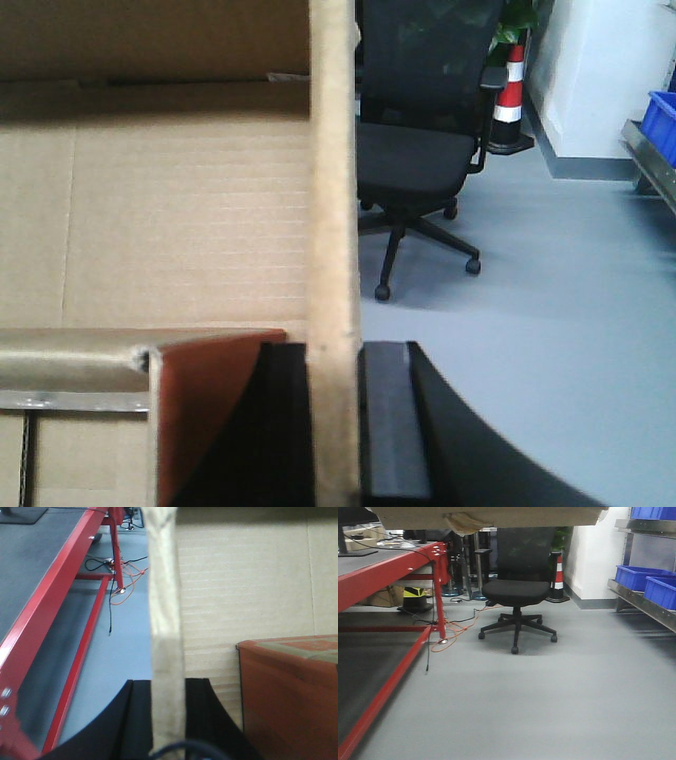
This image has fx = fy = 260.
Input: Please report the distance between the lens and the point at [256, 576]. [metres]
Output: ~0.259 m
Input: Camera-to-cardboard box near [238, 586] range? [metres]
Output: ~0.258 m
Input: Distance of the point at [126, 665] from the lens? [metres]
Output: ~1.120 m
